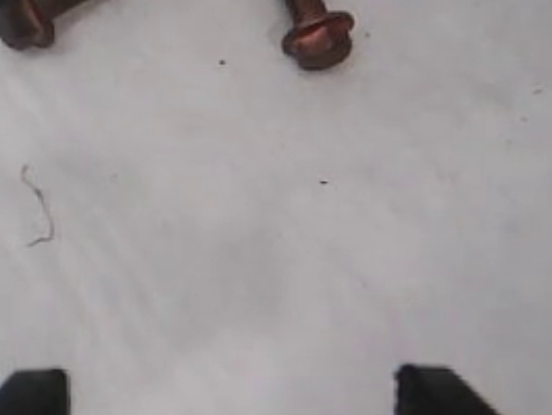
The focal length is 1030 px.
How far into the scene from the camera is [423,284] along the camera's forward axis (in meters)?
0.275

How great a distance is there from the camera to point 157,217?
0.259 metres

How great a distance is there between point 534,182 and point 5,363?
0.151 meters

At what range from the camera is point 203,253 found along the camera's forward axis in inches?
10.24

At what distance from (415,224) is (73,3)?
0.352 ft

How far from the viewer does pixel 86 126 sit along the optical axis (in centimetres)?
25.9

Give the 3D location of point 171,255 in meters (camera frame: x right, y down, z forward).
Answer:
(-0.026, 0.012, 0.258)

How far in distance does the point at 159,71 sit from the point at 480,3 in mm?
98

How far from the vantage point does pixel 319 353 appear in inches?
10.33

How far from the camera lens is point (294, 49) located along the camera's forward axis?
272mm

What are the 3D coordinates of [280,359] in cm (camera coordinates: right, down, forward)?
(0.1, 3.8, 25.9)

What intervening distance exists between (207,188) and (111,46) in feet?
0.148

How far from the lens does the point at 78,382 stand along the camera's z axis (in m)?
0.244

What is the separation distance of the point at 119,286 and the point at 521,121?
0.124m

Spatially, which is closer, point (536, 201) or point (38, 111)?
point (38, 111)

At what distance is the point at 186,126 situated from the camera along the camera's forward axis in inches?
10.51

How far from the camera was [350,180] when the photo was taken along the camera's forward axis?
0.276 m

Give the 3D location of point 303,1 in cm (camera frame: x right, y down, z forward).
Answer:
(0.7, -5.5, 27.4)

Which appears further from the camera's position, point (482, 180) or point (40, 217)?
point (482, 180)

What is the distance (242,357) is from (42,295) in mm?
52
